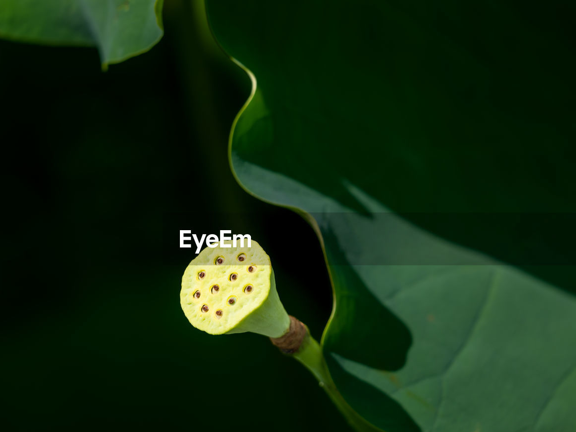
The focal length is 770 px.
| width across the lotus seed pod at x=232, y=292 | 45 millimetres |
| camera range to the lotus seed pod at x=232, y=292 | 341 millimetres |
